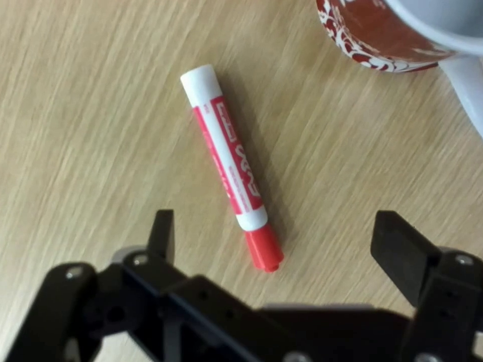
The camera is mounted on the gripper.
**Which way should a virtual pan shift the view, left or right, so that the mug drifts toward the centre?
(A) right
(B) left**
(A)

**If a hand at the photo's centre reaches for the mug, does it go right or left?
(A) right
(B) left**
(A)

